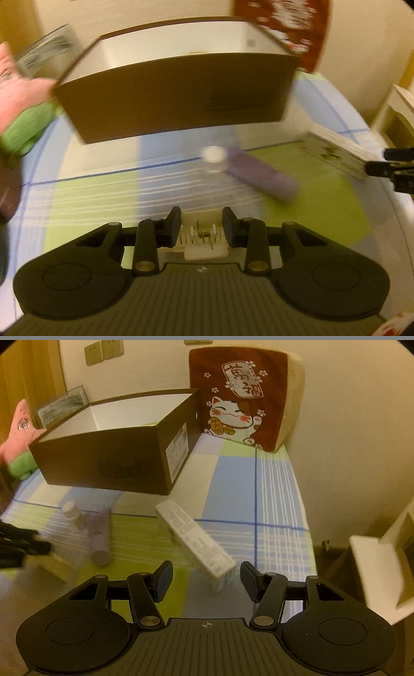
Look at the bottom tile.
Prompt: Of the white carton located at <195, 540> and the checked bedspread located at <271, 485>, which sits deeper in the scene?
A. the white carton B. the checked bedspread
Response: B.

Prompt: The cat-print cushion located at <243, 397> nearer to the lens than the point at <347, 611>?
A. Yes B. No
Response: B.

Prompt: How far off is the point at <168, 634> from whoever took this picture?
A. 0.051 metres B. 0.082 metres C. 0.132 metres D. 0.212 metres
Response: A.

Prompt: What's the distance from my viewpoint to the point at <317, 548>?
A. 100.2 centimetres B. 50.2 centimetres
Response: A.

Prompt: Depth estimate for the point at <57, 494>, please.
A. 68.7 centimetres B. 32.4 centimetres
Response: B.

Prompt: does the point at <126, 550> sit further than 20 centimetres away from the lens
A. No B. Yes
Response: B.

